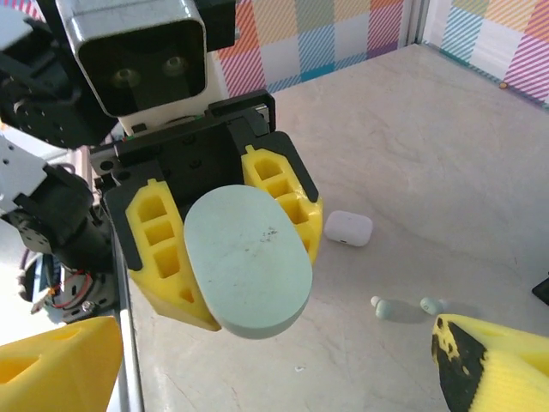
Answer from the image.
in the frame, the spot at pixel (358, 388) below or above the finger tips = below
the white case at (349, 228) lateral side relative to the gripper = right
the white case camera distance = 0.435 meters
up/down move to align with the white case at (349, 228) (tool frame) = down 0.145 meters
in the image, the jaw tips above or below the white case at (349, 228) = below
